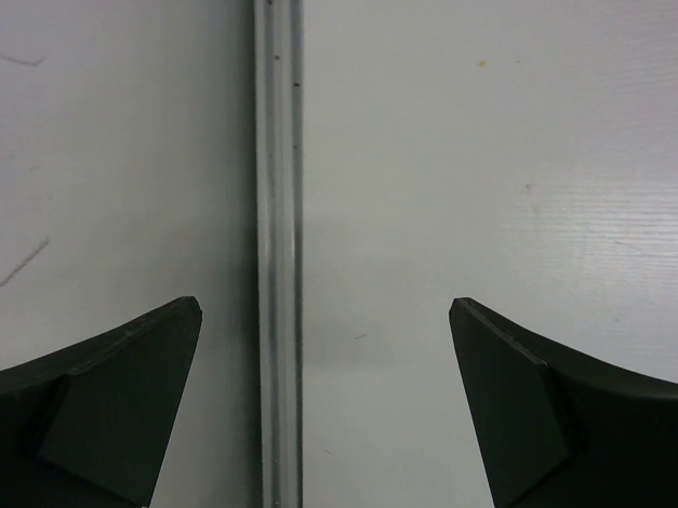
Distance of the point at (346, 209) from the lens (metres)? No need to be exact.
0.35 metres

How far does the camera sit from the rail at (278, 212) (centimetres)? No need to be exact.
40 centimetres

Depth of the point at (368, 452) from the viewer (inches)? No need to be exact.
14 inches

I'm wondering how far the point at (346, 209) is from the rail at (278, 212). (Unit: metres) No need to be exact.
0.08 metres

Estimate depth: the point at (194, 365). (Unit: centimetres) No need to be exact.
39 centimetres

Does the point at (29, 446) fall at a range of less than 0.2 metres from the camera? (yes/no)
yes

